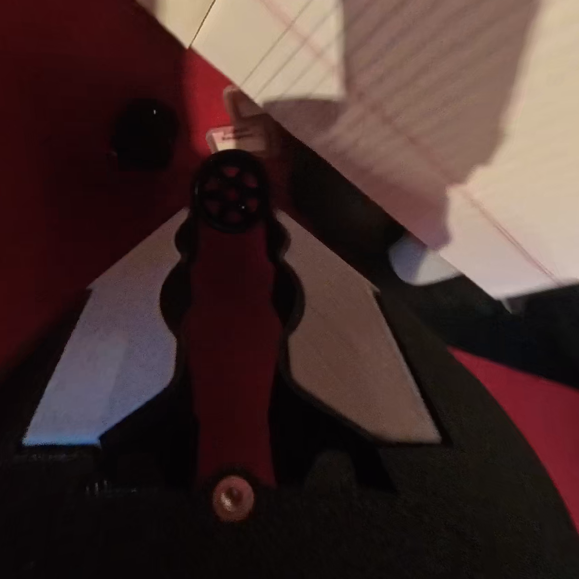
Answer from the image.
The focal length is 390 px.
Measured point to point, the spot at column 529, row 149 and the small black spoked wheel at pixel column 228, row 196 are nine centimetres apart.
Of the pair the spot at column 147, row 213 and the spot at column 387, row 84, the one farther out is the spot at column 147, row 213.
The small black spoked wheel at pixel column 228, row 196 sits thirteen centimetres from the camera.
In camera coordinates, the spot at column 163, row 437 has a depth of seven centimetres.
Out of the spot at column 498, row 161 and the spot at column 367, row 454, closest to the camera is the spot at column 367, row 454.
